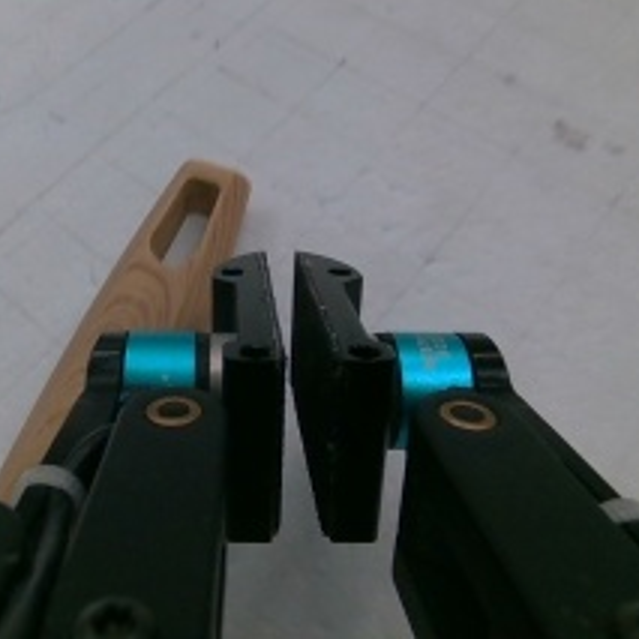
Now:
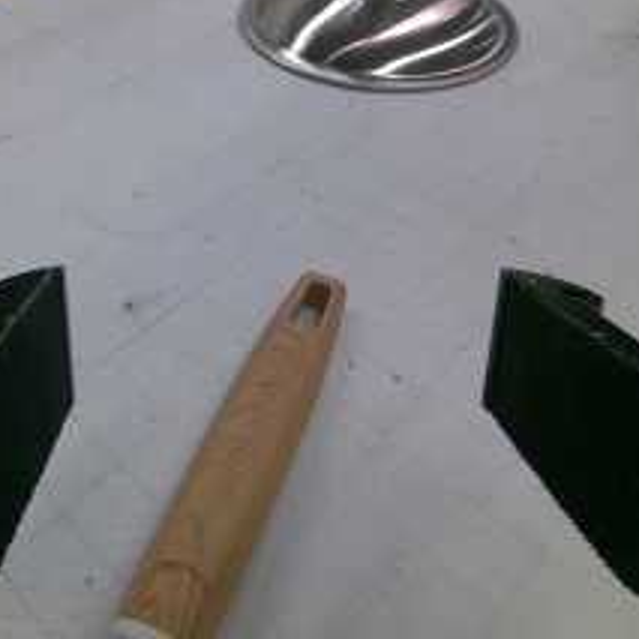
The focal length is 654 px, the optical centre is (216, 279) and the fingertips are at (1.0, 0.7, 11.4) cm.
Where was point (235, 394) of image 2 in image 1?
[66, 365]
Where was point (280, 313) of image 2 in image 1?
[140, 235]
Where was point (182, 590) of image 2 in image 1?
out of view
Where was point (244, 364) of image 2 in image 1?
[82, 321]
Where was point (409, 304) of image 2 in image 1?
[349, 194]
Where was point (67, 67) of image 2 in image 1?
out of view
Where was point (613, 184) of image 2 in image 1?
out of view
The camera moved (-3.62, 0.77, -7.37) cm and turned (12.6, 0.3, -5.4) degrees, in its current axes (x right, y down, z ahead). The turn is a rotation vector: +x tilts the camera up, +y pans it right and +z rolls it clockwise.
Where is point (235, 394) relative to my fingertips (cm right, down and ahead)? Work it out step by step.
Same point in image 1: (66, 365)
Lens distortion: small
Corrected for the turn = (66, 365) rotated by (-12.6, -0.3, 5.4) degrees = (39, 502)
Shift in x = 39 - 235 = -196 px
Pixels from centre = 39 - 216 = -177 px
Depth = (focal length × move right - pixels from centre × move ahead) / shift = (654 × (-3.62) - (-177) × (-7.37)) / (-196) = (-2367.48 - 1304.49) / (-196) = -3671.97 / (-196) = 18.7 cm
Right of the camera = (x - centre x) × depth / focal length = (235 - 216) × 18.7 / 654 = 0.5 cm
Down from the camera = (y - centre y) × depth / focal length = (394 - 279) × 18.7 / 654 = 3.3 cm
From the fingertips = (right, down, depth) - fingertips = (0.5, 3.3, 18.7) - (1.0, 0.7, 11.4) = (-0.5, 2.6, 7.3) cm
Between the fingers? no
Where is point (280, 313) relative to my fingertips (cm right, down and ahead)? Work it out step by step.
Same point in image 1: (140, 235)
Lens distortion: small
Corrected for the turn = (140, 235) rotated by (-12.6, -0.3, 5.4) degrees = (134, 372)
Shift in x = 134 - 280 = -146 px
Pixels from centre = 134 - 216 = -82 px
Depth = (focal length × move right - pixels from centre × move ahead) / shift = (654 × (-3.62) - (-82) × (-7.37)) / (-146) = (-2367.48 - 604.34) / (-146) = -2971.82 / (-146) = 20.4 cm
Right of the camera = (x - centre x) × depth / focal length = (280 - 216) × 20.4 / 654 = 2.0 cm
Down from the camera = (y - centre y) × depth / focal length = (313 - 279) × 20.4 / 654 = 1.1 cm
From the fingertips = (right, down, depth) - fingertips = (2.0, 1.1, 20.4) - (1.0, 0.7, 11.4) = (1.0, 0.4, 9.0) cm
Between the fingers? no
